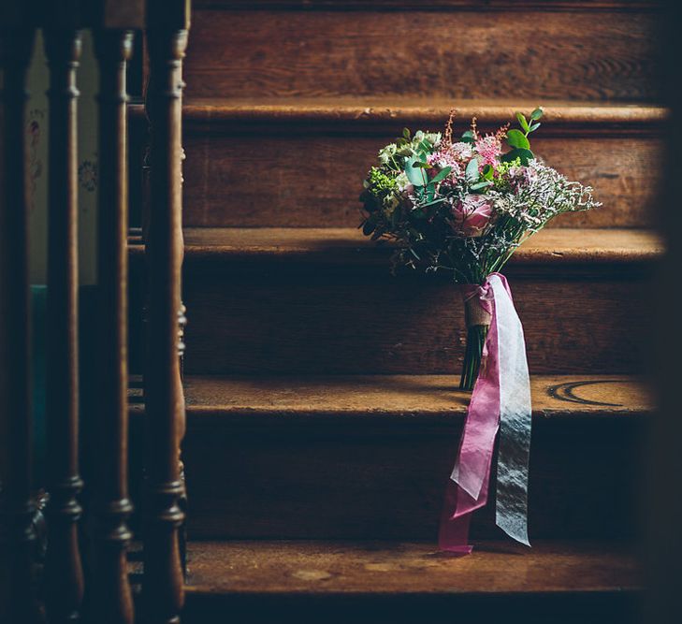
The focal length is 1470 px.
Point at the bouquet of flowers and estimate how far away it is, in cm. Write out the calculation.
Pixel: (472, 246)
Edge pixels: (450, 115), (514, 538)
Size in the image = sqrt((514 - 450)^2 + (538 - 115)^2) = 428 px
Actual size ≈ 51.8 cm
Depth = focal length * actual size / size in the image = 1470 * 51.8 / 428 = 177.9 cm
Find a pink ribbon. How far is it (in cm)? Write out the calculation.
Pixel: (481, 433)
Edge pixels: (464, 554), (500, 276)
Size in the image = sqrt((500 - 464)^2 + (554 - 276)^2) = 280 px
Actual size ≈ 33.3 cm
Depth = focal length * actual size / size in the image = 1470 * 33.3 / 280 = 174.8 cm
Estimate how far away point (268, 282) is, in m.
1.90
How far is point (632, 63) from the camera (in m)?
2.17
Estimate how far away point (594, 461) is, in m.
1.82
